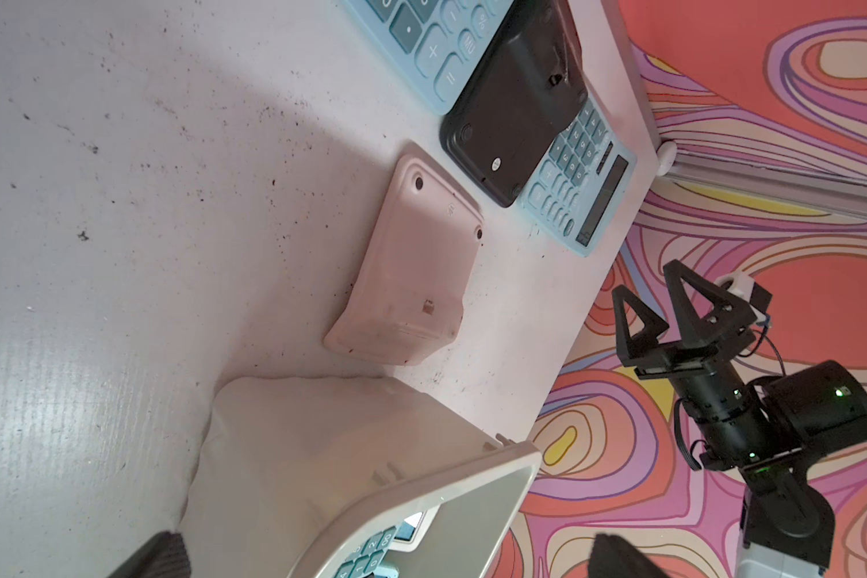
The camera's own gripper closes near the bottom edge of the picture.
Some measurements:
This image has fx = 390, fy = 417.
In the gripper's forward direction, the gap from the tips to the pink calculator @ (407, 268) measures 8 inches.
